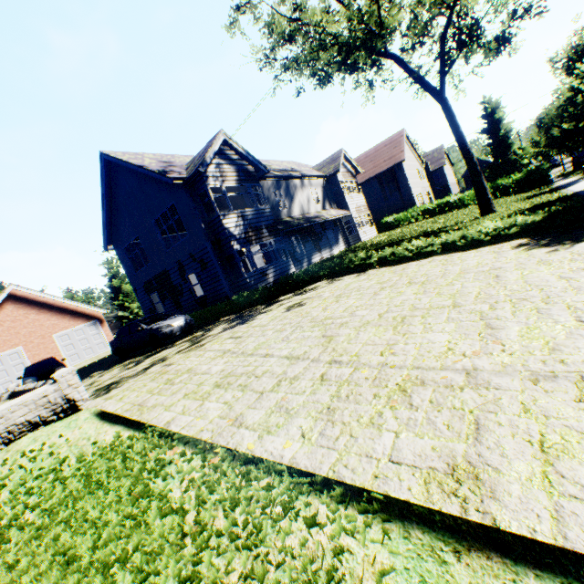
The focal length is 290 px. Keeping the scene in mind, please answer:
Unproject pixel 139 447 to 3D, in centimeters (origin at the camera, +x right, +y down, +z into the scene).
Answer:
(-223, 227, 426)

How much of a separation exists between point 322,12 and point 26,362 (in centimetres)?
3096

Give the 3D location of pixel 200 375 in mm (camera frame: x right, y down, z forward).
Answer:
(-1953, 1778, 6219)

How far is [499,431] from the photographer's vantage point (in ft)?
8.14

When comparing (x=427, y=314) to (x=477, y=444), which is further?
(x=427, y=314)

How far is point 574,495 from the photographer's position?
184 centimetres

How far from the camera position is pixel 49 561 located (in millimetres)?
2785

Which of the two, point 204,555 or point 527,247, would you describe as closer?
point 204,555

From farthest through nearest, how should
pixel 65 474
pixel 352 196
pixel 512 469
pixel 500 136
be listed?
pixel 500 136, pixel 352 196, pixel 65 474, pixel 512 469

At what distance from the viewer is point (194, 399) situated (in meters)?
5.11

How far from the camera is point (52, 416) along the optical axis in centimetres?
661

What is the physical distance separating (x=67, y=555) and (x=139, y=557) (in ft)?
2.76

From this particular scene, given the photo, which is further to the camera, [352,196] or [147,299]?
[352,196]

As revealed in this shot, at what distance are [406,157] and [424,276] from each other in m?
34.8

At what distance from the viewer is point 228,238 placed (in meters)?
15.2

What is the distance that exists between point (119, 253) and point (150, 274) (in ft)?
12.6

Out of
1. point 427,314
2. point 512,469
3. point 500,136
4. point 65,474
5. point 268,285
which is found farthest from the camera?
point 500,136

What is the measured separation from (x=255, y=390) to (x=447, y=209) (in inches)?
1265

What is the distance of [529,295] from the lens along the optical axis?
4.91 metres

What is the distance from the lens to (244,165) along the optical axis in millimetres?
17344

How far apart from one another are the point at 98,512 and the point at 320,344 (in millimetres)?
3961

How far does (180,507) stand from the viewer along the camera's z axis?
287 centimetres

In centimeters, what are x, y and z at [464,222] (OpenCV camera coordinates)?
(1014, -409, 1712)
